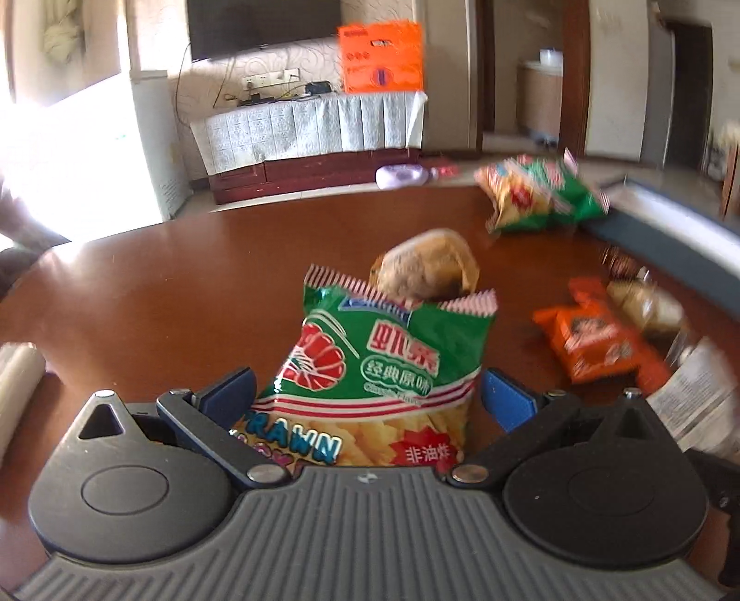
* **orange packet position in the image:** (597, 338)
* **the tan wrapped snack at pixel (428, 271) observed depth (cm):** 23.1
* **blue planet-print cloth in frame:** NO
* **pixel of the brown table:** (185, 287)
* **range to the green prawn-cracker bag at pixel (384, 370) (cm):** 13.9
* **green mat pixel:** Not in this picture
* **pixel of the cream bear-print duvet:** Not in this picture
